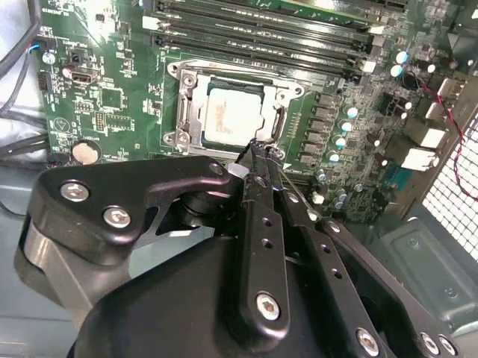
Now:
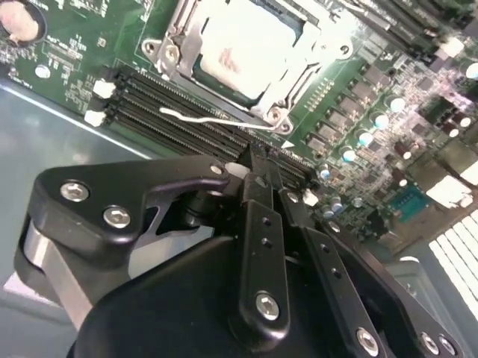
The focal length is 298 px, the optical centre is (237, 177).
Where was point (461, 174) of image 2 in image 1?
[422, 144]
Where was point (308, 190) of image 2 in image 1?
[314, 193]
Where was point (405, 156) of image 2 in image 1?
[376, 144]
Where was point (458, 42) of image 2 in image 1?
[370, 62]
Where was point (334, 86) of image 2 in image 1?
[303, 115]
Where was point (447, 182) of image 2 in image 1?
[413, 153]
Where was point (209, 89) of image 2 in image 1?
[217, 150]
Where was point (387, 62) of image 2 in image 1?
[332, 86]
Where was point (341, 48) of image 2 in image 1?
[296, 90]
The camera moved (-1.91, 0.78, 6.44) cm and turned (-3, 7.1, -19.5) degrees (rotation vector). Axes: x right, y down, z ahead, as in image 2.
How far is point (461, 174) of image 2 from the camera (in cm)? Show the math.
Match in image 1: (422, 144)
Lens distortion: small
Corrected for the turn = (422, 144) rotated by (3, -7.1, 19.5) degrees = (378, 185)
Shift in x = 378 - 461 = -83 px
Pixels from centre = 378 - 237 = 141 px
Depth = (focal length * move right - pixels from centre * move ahead) / shift = (298 * (-1.91) - 141 * 6.44) / (-83) = (-569.18 - 908.04) / (-83) = -1477.22 / (-83) = 17.8 cm
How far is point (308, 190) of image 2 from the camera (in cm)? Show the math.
Match in image 1: (314, 193)
Lens distortion: small
Corrected for the turn = (314, 193) rotated by (3, -7.1, 19.5) degrees = (269, 195)
Shift in x = 269 - 308 = -39 px
Pixels from centre = 269 - 237 = 32 px
Depth = (focal length * move right - pixels from centre * move ahead) / shift = (298 * (-1.91) - 32 * 6.44) / (-39) = (-569.18 - 206.08) / (-39) = -775.26 / (-39) = 19.9 cm
